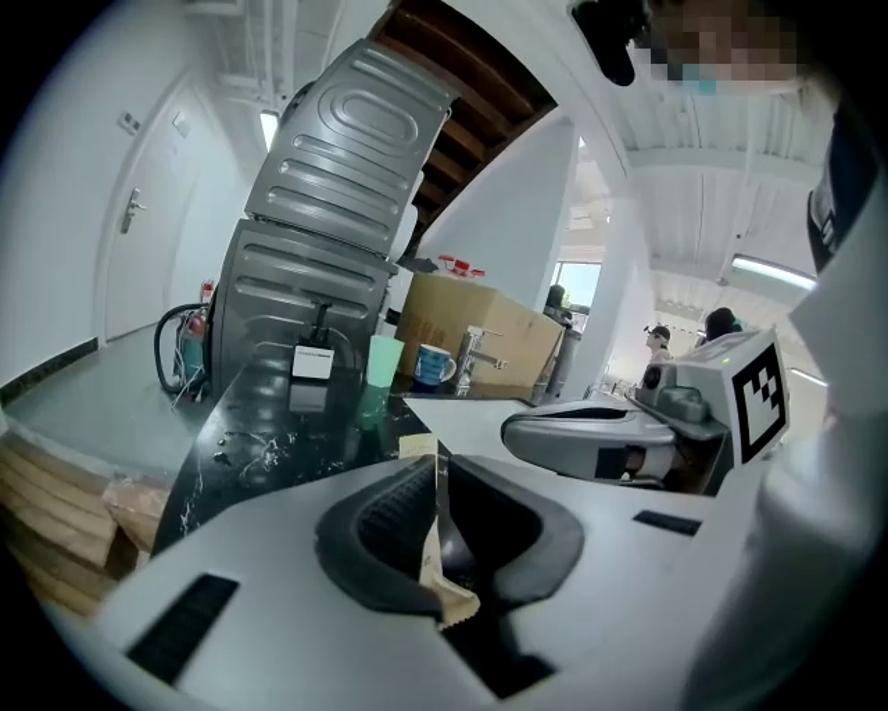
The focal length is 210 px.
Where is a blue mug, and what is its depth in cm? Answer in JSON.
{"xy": [436, 367], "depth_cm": 45.9}
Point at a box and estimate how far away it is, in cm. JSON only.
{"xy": [441, 307], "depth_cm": 75.7}
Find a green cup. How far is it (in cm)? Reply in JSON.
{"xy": [386, 349], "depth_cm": 39.2}
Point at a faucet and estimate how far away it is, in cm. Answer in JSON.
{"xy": [469, 352], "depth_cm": 54.7}
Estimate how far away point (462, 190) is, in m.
1.560
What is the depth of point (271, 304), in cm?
49.1
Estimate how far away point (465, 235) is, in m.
1.608
